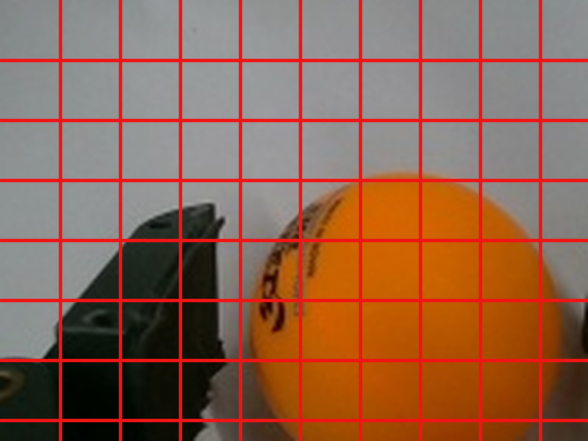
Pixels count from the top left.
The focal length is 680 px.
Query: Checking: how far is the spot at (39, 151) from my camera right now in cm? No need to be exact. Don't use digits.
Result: fourteen centimetres
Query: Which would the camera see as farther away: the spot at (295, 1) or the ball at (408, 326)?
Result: the spot at (295, 1)
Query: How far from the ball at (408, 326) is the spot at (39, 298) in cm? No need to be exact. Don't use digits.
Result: seven centimetres
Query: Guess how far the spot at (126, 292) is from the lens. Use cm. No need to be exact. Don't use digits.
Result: seven centimetres
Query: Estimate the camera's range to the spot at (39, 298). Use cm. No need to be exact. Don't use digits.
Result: twelve centimetres
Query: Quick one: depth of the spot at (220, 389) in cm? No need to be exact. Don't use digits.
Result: eleven centimetres
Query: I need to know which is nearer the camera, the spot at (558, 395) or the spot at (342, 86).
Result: the spot at (558, 395)
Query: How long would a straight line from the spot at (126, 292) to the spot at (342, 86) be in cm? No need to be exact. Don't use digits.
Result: eight centimetres
